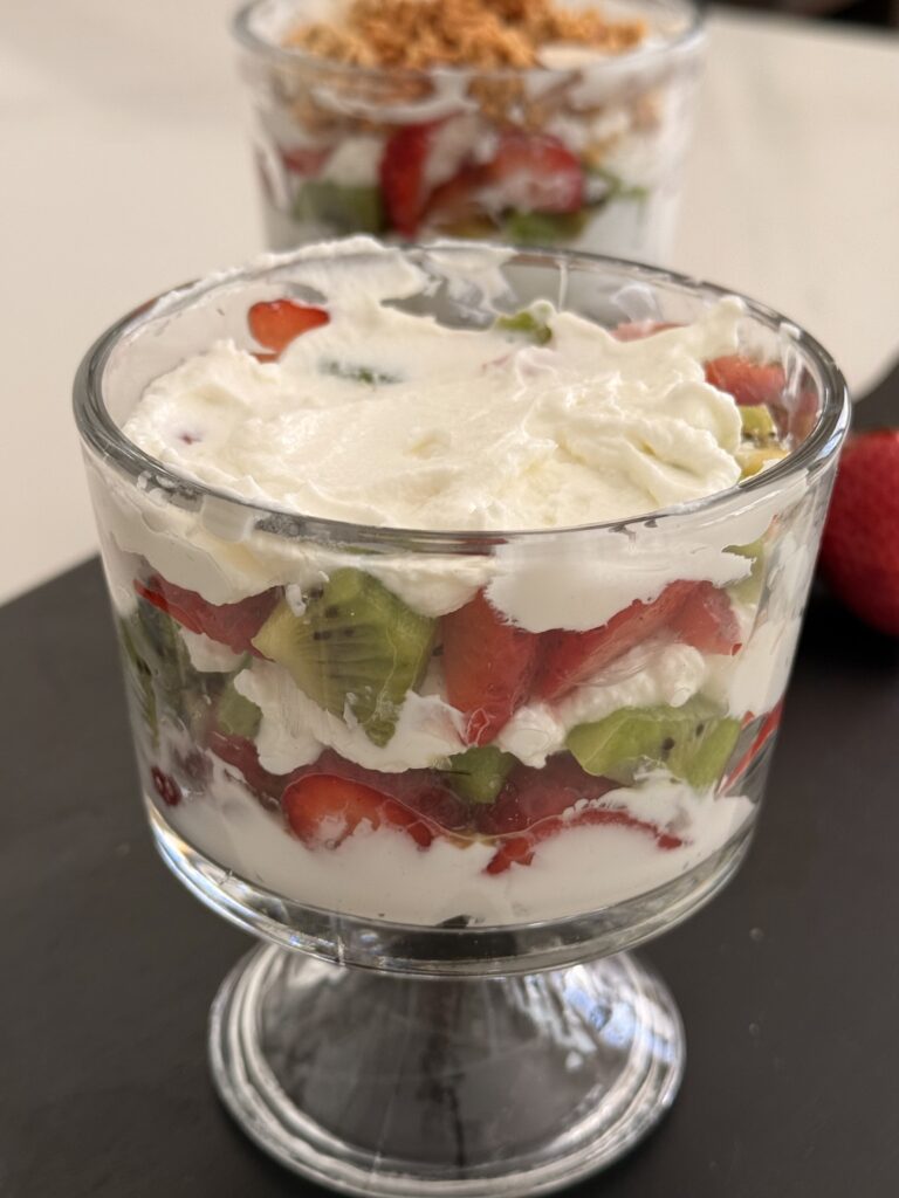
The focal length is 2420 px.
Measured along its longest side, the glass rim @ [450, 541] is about 9.4 centimeters.
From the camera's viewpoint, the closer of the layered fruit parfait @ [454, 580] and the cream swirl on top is the layered fruit parfait.
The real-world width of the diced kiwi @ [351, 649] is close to 1.9 centimeters.
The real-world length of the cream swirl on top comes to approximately 8.0 centimeters.
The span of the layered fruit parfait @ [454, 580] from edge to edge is 8.6 centimeters.
